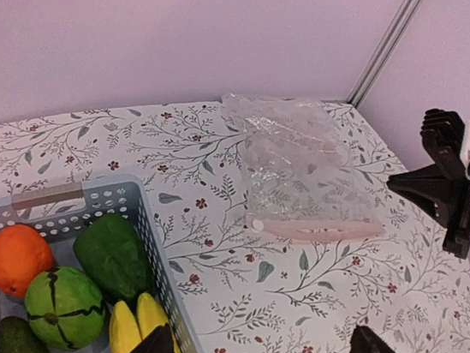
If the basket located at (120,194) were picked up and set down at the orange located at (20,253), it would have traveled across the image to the left.
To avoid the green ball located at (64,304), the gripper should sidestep right.
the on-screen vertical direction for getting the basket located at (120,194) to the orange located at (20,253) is down
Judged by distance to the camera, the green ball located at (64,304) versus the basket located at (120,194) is closer.
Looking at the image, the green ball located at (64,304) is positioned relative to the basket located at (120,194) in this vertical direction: down.
